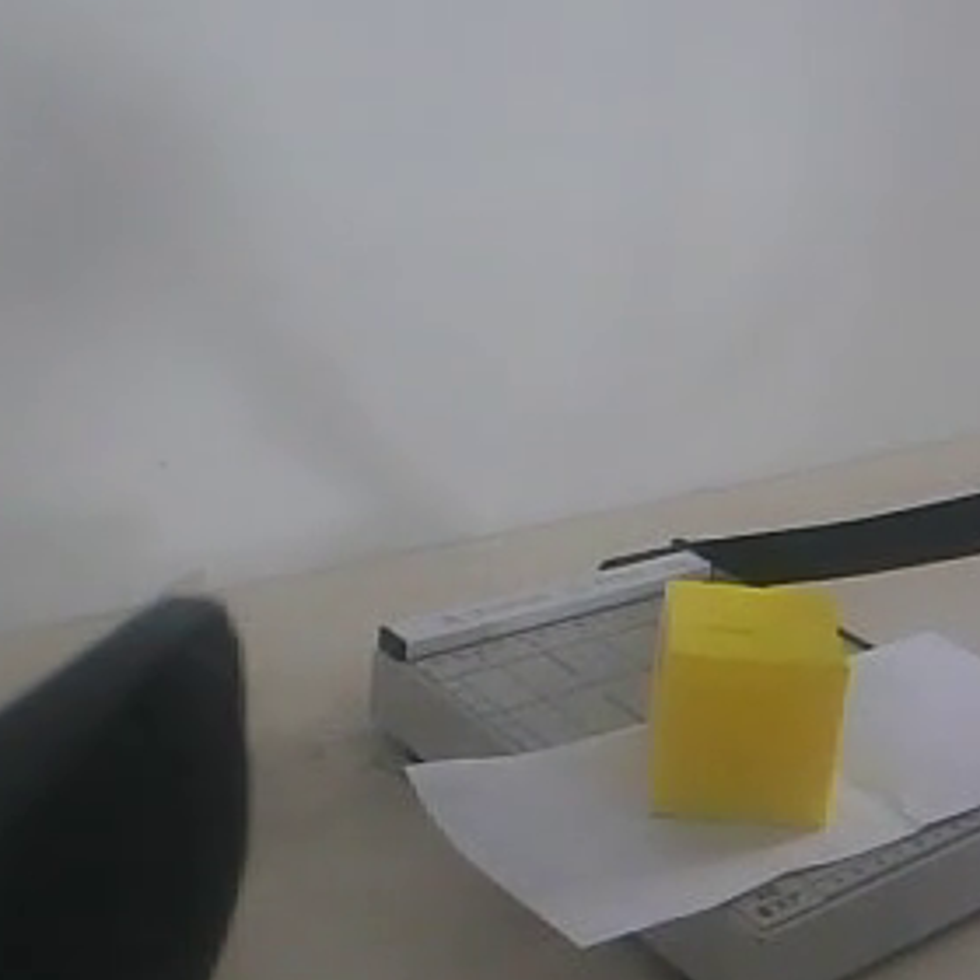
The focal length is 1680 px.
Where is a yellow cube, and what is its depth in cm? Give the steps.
Location: (750, 659)
Opposite edges: (737, 818), (758, 588)
Size in the image = √((758 - 737)² + (818 - 588)²) = 231 px
Real size ≈ 8.0 cm
Depth = focal length × real size / size in the image = 1680 × 8.0 / 231 = 58.2 cm
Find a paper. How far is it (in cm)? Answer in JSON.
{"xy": [946, 729], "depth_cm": 65.8}
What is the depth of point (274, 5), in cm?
69.9
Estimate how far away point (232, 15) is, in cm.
68.9
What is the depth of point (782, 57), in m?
0.889
